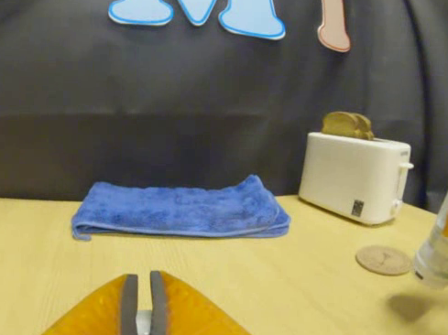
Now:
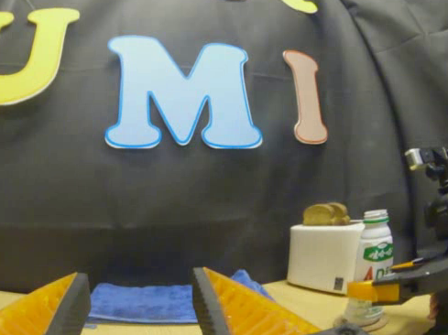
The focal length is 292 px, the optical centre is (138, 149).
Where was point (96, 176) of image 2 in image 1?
[96, 57]
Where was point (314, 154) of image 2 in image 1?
[336, 61]
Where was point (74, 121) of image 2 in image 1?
out of view
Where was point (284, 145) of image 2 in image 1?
[306, 45]
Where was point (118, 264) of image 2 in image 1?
[117, 160]
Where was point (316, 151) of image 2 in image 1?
[338, 59]
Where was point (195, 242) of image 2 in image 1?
[205, 135]
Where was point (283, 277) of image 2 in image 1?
[295, 191]
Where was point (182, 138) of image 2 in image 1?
[197, 18]
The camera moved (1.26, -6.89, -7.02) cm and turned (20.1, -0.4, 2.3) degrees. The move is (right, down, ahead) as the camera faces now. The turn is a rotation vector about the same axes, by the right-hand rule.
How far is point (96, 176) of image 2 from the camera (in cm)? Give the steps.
Same point in image 1: (96, 57)
Lens distortion: too large to triangulate
Depth ≈ 62.6 cm
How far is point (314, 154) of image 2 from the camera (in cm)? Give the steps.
Same point in image 1: (336, 61)
Lens distortion: too large to triangulate
Depth ≈ 71.6 cm
